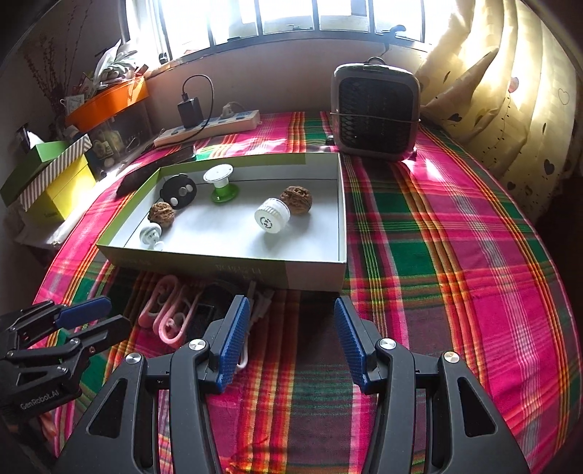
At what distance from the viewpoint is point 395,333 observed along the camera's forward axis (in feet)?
0.433

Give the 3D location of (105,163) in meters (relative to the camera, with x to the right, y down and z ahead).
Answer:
(-0.528, -0.231, 0.448)

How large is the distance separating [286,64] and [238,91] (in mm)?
148

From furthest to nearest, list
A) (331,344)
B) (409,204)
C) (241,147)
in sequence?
(241,147), (409,204), (331,344)

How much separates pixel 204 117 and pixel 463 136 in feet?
2.330

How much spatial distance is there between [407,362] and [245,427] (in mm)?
103

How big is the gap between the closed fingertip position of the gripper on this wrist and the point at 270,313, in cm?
3.1

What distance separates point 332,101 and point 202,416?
327mm

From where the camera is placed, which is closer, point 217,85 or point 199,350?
point 199,350

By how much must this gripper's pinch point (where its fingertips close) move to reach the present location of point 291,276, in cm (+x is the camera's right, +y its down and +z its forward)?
(0.0, -1.5, 1.9)

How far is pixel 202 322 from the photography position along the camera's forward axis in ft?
0.425

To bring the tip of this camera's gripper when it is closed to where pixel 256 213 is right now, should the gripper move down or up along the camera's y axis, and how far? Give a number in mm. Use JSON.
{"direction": "up", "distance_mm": 64}

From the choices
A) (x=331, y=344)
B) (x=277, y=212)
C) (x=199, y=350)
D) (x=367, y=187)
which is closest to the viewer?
(x=199, y=350)

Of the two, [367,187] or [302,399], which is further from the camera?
[367,187]

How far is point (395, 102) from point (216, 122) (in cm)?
36.3

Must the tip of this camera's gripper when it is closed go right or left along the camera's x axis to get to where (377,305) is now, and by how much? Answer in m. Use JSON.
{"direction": "right", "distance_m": 0.061}

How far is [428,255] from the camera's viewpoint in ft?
0.560

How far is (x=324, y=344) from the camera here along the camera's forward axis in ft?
0.441

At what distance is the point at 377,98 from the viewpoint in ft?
0.709

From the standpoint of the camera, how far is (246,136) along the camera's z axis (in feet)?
1.274

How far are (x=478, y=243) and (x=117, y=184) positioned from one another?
1.913ft

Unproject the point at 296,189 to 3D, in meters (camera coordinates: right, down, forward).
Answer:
(0.006, -0.051, 0.204)

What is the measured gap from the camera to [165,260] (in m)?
0.160

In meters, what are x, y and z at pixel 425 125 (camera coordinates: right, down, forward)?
(0.326, -0.287, 0.412)

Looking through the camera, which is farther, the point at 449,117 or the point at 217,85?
the point at 217,85

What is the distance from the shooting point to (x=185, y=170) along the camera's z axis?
26.2 centimetres

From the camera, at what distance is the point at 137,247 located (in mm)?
211
